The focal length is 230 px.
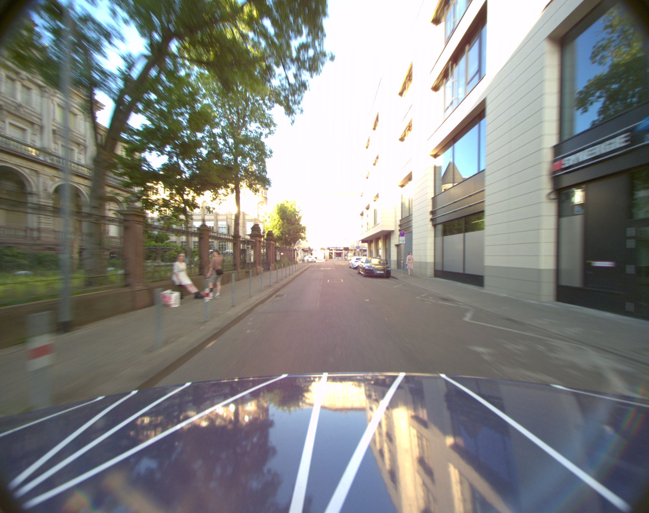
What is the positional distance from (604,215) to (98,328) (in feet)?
40.5

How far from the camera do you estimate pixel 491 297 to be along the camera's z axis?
8.92 meters

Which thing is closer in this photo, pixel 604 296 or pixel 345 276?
pixel 604 296

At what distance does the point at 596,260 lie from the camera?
6171 mm

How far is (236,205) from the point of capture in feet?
51.1

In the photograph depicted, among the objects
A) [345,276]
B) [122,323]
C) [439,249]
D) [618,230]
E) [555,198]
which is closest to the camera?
[122,323]

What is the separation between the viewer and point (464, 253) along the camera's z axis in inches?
470

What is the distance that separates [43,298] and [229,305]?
3839 mm

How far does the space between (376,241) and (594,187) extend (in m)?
26.7

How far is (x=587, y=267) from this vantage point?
643cm

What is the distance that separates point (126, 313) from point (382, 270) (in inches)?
527

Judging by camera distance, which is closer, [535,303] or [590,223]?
[590,223]

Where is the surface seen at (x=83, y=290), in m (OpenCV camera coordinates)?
(-5.87, 0.77, 5.51)

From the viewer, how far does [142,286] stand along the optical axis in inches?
245

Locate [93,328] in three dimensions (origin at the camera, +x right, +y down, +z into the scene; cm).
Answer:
(-459, 137, 450)

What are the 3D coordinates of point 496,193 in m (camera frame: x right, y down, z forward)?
(6.84, -2.65, 9.13)

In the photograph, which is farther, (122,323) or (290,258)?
(290,258)

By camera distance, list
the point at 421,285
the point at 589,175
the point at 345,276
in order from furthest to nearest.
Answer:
the point at 345,276, the point at 421,285, the point at 589,175

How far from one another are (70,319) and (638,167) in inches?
488

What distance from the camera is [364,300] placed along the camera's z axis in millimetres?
8422

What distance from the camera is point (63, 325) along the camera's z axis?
13.0 ft

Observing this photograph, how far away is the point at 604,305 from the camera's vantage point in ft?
19.9

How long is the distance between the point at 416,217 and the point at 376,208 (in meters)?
11.1
